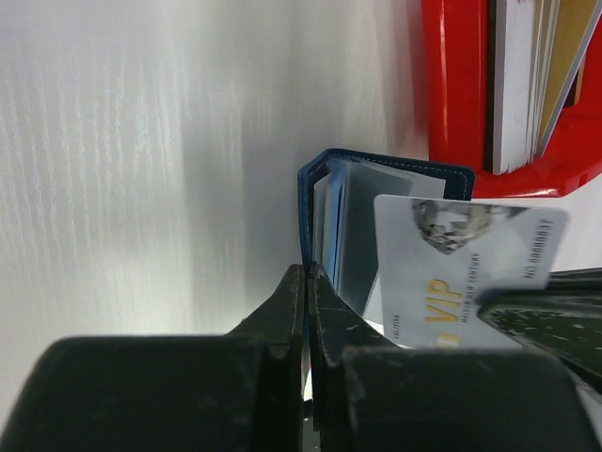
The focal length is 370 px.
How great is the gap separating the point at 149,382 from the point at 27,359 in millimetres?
175

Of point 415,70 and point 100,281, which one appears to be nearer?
point 100,281

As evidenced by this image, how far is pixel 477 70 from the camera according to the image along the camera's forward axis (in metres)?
0.182

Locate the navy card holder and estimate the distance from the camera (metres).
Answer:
[395, 174], 0.159 metres

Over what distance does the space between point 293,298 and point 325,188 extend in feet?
0.177

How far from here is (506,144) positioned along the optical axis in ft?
0.631

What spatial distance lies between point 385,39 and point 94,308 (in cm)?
20.1

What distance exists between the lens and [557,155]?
21.5 centimetres

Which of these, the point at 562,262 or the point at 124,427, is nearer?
the point at 124,427

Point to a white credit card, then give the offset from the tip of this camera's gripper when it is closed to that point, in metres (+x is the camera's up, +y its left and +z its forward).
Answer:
(461, 268), offset (0.004, -0.053, -0.022)

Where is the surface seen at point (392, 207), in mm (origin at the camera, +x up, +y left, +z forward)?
(7, -31, 131)

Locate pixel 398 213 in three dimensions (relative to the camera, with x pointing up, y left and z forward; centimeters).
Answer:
(0.5, -3.3, 13.1)

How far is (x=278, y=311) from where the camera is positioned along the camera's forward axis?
9.4 centimetres

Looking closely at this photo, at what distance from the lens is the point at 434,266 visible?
13.3 centimetres

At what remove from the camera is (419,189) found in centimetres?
16.0

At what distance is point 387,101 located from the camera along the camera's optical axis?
21.2cm

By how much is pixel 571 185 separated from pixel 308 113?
0.144 metres

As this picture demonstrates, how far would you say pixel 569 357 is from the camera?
0.122m

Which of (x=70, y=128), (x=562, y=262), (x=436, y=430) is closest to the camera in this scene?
(x=436, y=430)
